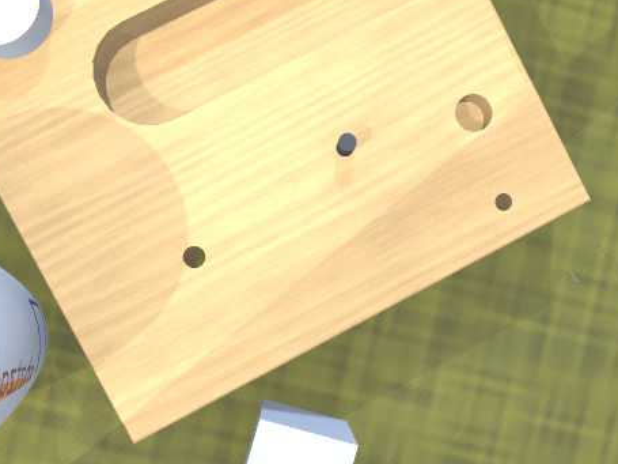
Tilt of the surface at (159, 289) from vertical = 90 deg
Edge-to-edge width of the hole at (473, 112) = 0.011 meters
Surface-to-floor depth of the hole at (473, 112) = 0.007 meters
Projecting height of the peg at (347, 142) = 0.007 meters
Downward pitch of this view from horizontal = 84 deg
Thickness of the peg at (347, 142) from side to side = 0.005 meters
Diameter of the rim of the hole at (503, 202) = 0.005 meters
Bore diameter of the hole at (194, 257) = 0.007 meters
